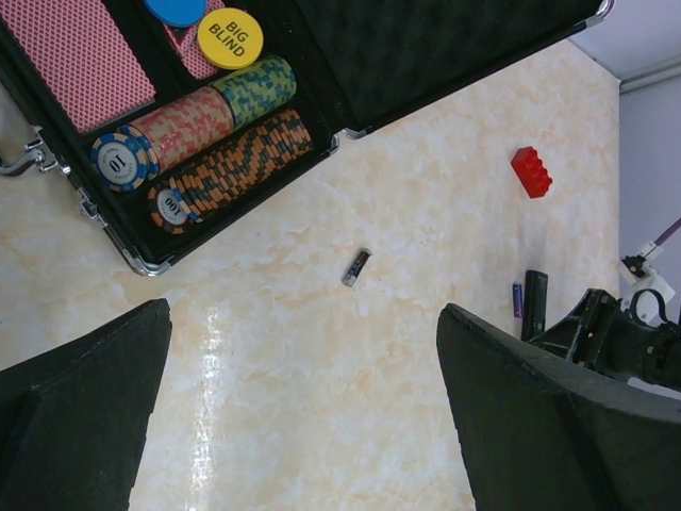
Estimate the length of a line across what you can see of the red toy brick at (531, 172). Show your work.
True span ≈ 7.2 cm
Edge pixels: (519, 149), (544, 195)
Span in the image = √((544 − 519)² + (195 − 149)²) = 52 px
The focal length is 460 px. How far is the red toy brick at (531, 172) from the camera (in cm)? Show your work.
Distance from the camera = focal length × true span ÷ span in the image = 460 × 7.2 ÷ 52 = 63.7 cm
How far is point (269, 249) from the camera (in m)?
0.403
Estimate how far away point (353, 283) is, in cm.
45.2
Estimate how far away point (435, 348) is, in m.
0.510
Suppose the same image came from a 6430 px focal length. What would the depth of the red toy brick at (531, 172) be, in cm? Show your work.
Distance from the camera = focal length × true span ÷ span in the image = 6430 × 7.2 ÷ 52 = 890.3 cm
